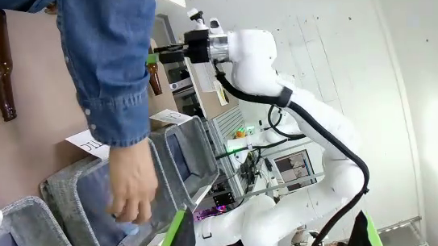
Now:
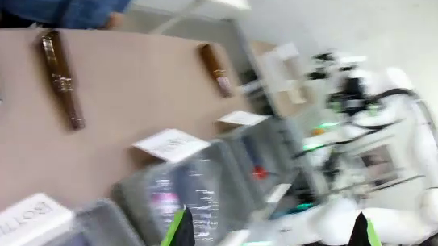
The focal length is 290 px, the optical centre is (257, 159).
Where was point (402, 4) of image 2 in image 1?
[336, 17]
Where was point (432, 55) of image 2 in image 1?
[359, 68]
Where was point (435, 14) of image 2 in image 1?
[368, 29]
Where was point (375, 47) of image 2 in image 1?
[303, 56]
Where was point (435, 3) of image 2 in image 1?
[368, 19]
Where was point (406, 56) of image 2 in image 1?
[332, 67]
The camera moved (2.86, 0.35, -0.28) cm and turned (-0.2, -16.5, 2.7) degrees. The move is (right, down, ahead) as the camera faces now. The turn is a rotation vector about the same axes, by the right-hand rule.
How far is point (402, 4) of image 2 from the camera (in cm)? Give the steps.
Same point in image 1: (336, 17)
Lens distortion: too large to triangulate
Depth by eye ≈ 202.1 cm
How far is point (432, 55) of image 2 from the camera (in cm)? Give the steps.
Same point in image 1: (359, 68)
Lens distortion: too large to triangulate
Depth by eye ≈ 208.5 cm
